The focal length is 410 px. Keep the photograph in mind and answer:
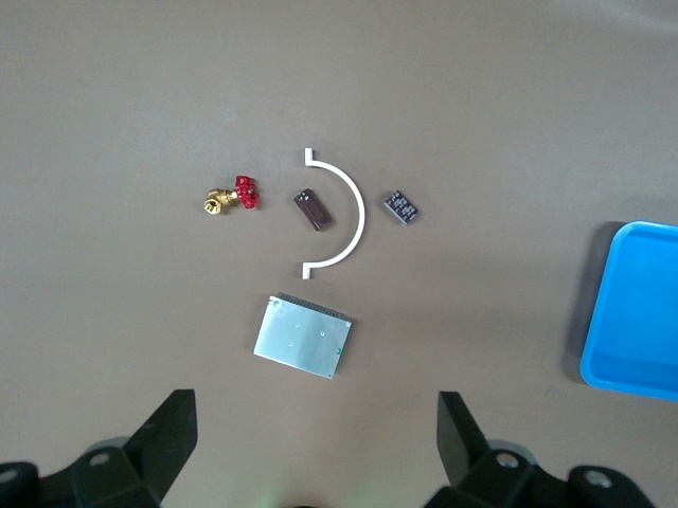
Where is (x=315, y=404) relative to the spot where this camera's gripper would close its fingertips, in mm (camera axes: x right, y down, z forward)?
(-35, 182, 519)

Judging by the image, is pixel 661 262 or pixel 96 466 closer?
pixel 96 466

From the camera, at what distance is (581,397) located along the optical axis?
66.6 centimetres

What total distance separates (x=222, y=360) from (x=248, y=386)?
0.061m

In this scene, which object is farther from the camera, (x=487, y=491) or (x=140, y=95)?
(x=140, y=95)

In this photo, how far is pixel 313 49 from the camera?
1.984ft

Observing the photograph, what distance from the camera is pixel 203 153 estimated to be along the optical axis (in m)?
0.632

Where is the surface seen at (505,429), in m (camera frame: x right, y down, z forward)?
(0.272, 0.284, 0.678)

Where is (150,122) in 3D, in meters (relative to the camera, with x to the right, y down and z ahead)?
(-0.295, -0.210, 0.628)

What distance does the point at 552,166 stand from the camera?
61.6 centimetres

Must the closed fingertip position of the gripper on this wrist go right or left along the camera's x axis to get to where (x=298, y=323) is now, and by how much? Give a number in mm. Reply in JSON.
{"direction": "left", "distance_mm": 57}

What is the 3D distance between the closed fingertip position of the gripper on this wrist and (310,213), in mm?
473

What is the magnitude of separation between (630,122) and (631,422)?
1.575 feet

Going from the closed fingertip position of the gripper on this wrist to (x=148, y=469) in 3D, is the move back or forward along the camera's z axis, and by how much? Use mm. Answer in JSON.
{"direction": "back", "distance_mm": 48}

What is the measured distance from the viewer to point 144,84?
620 millimetres

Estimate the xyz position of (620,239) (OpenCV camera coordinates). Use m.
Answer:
(0.406, -0.028, 0.595)

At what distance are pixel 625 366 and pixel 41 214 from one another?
0.968 meters

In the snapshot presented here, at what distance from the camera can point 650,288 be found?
632mm

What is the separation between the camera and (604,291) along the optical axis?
23.89 inches

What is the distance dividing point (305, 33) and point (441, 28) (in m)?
0.199

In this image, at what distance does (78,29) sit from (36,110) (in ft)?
0.462

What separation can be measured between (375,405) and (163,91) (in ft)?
1.969

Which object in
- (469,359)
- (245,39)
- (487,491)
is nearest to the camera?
(487,491)

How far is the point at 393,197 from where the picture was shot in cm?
61.2

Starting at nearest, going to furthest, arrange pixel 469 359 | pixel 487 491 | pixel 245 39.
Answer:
pixel 487 491 → pixel 245 39 → pixel 469 359

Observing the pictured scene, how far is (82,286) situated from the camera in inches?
26.34

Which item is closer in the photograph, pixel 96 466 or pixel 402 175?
pixel 96 466
